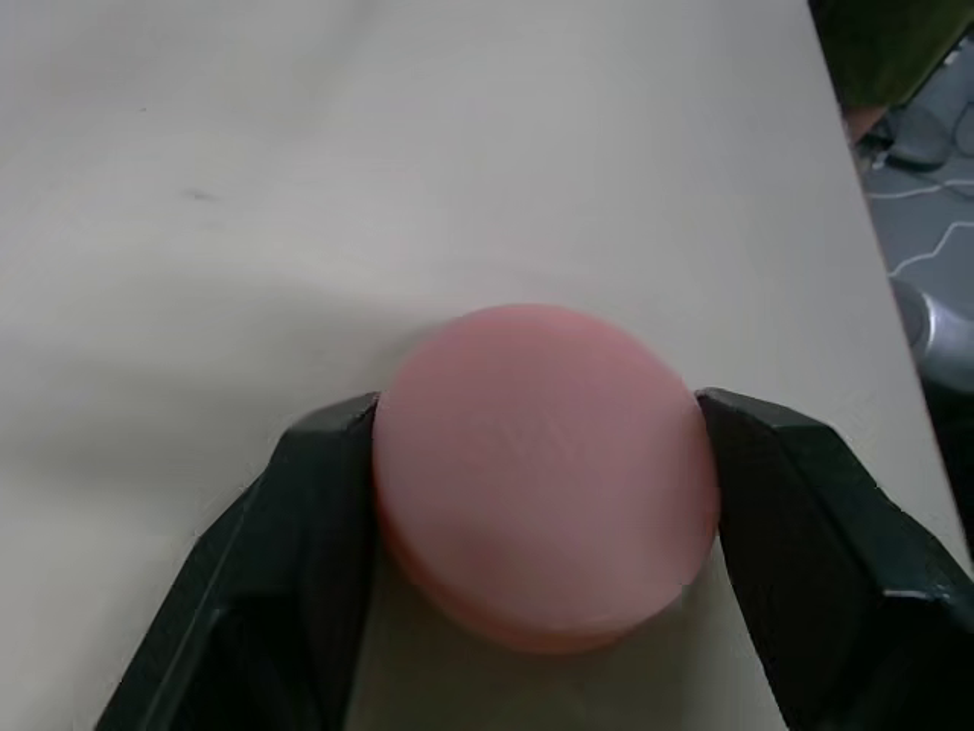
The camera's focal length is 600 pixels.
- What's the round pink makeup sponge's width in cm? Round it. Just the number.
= 5
